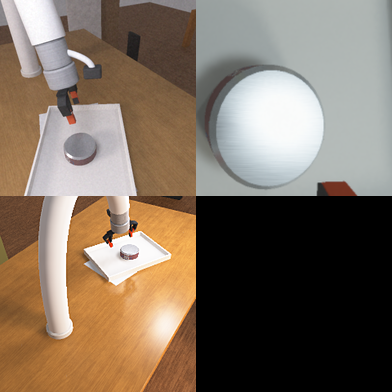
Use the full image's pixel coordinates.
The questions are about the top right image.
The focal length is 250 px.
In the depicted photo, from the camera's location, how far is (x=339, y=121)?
0.242 meters

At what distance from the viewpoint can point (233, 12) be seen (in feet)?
0.619

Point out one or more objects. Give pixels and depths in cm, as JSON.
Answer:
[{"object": "can", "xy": [265, 125], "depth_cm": 17.3}]

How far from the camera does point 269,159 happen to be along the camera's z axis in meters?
0.177

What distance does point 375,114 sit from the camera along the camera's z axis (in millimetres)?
258

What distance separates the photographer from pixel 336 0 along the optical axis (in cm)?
23.0

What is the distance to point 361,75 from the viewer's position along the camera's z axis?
248 millimetres
